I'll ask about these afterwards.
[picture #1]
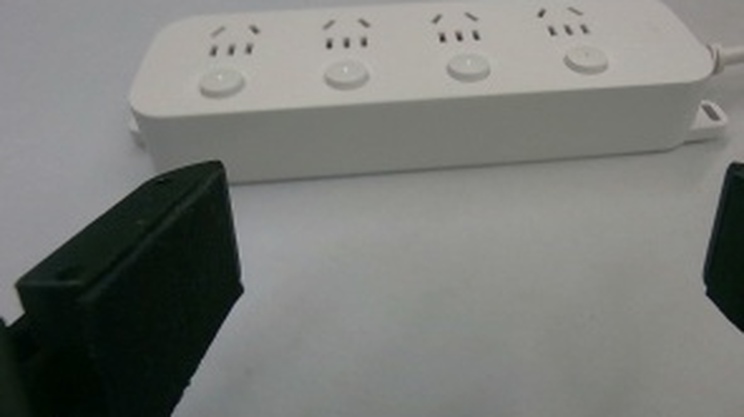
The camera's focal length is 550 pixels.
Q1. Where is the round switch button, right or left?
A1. right

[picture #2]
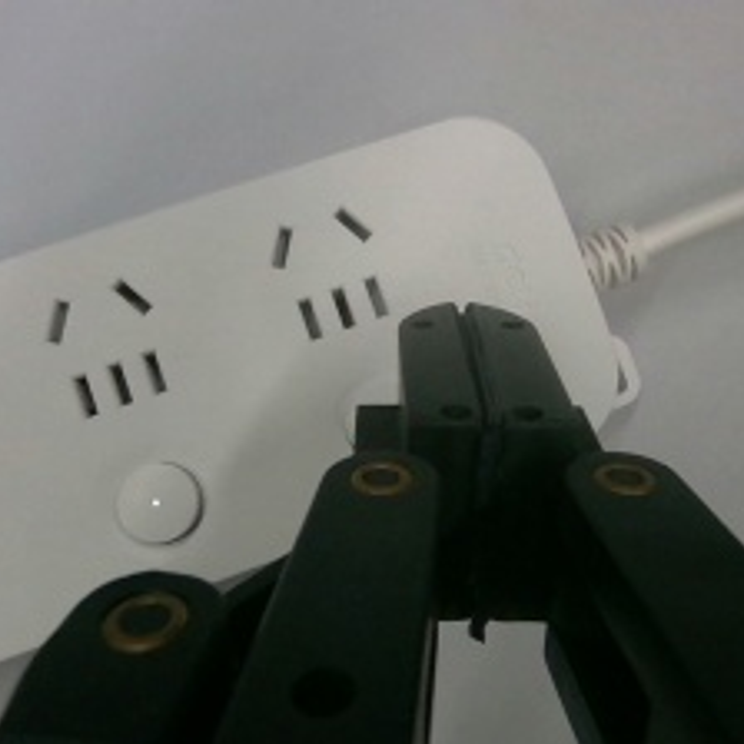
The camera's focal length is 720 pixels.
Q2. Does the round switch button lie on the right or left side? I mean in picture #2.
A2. left

